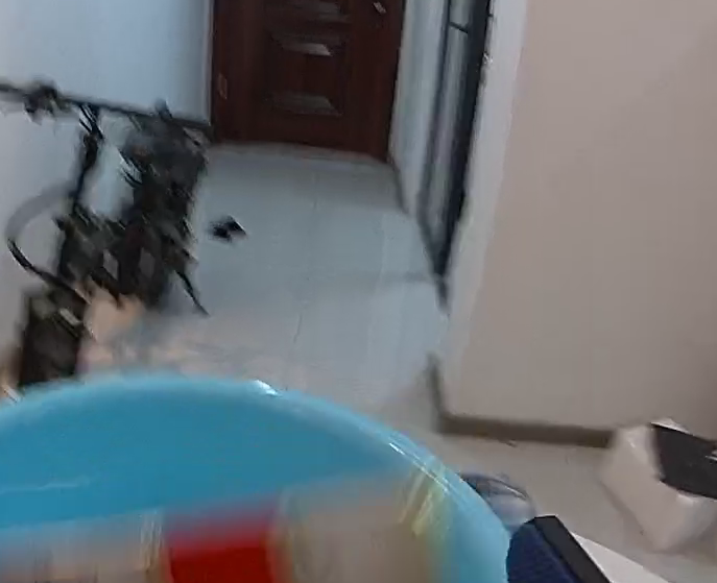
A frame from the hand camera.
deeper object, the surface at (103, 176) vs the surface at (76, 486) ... the surface at (103, 176)
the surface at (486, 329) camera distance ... 1.57 meters
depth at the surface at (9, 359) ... 1.66 meters
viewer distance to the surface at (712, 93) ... 1.29 meters
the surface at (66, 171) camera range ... 1.91 meters
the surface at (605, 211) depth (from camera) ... 1.43 meters
